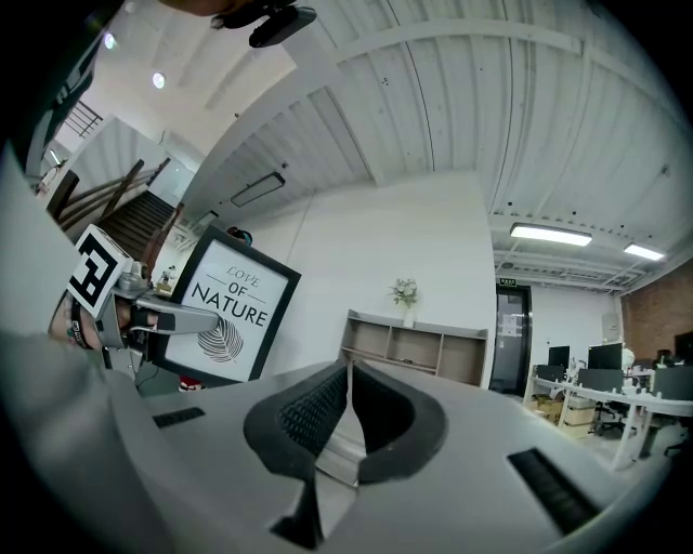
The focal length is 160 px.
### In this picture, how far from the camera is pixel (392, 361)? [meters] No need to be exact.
In this image, the depth of pixel (392, 361) is roughly 1.0 metres.

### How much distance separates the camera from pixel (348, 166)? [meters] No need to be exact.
The picture puts pixel (348, 166) at a depth of 1.8 metres.

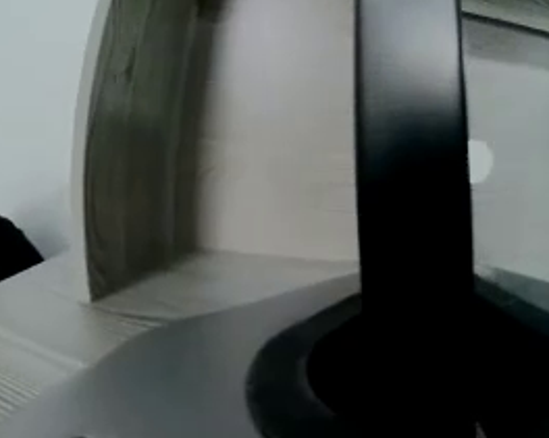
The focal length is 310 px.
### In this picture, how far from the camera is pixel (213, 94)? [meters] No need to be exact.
In this image, the depth of pixel (213, 94) is roughly 0.3 metres.

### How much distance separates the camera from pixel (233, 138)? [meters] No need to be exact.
The picture puts pixel (233, 138) at a depth of 0.3 metres.

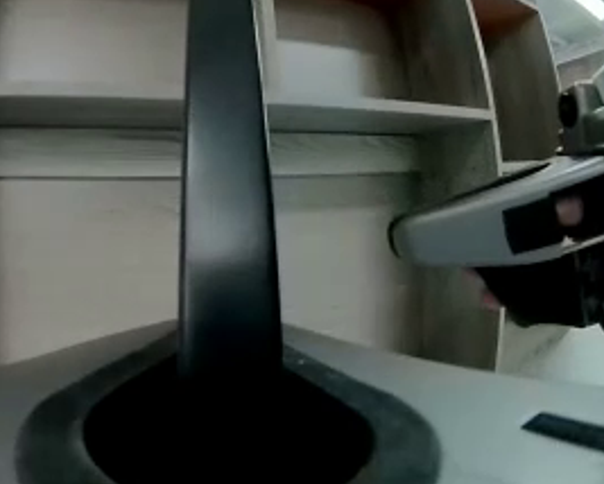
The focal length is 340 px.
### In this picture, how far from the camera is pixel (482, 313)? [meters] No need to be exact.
In this image, the depth of pixel (482, 313) is roughly 0.5 metres.

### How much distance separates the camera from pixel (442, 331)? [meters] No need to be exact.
The picture puts pixel (442, 331) at a depth of 0.6 metres.

